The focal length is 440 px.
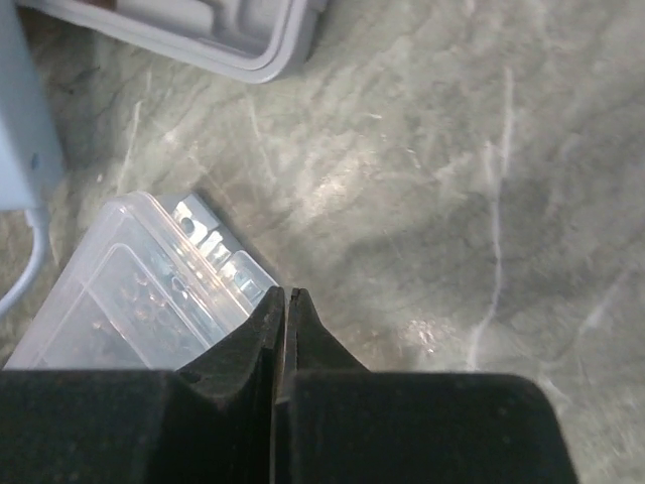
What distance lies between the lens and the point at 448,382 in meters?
0.033

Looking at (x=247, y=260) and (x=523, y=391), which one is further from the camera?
(x=247, y=260)

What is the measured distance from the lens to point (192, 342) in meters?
0.210

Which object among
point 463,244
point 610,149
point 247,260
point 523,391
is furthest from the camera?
point 247,260

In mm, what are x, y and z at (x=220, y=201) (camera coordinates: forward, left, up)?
(189, 45, 18)

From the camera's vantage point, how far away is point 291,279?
185 mm

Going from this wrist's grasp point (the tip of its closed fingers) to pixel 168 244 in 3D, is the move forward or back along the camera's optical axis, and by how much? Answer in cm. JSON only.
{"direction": "forward", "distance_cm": 4.7}

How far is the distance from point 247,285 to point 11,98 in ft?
0.390

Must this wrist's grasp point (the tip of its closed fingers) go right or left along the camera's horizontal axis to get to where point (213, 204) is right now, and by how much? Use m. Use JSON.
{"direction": "left", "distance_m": 0.037}

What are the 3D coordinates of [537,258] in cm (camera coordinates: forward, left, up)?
(14.6, -7.0, -0.5)

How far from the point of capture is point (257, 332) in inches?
3.88

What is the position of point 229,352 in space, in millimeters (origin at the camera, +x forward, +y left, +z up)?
(86, 19, -22)

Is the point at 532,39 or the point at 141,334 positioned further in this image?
the point at 141,334

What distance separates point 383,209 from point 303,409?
135mm

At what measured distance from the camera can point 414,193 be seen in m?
0.156

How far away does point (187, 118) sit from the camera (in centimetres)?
18.4

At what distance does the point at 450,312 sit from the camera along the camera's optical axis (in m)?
0.161

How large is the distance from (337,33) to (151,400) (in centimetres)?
14.9

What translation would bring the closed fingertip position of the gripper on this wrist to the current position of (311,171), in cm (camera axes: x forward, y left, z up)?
(2.0, -0.7, 4.5)

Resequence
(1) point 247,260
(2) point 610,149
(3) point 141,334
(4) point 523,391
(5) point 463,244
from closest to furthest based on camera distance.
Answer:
(4) point 523,391 < (2) point 610,149 < (5) point 463,244 < (1) point 247,260 < (3) point 141,334

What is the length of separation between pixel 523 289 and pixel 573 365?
0.100 feet

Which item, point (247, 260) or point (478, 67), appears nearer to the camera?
point (478, 67)

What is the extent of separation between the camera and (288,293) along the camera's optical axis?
0.612 ft

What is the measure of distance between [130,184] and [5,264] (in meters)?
0.126

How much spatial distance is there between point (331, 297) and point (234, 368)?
10.3cm

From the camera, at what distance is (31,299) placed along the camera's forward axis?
0.856 ft

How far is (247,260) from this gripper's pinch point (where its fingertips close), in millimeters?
46
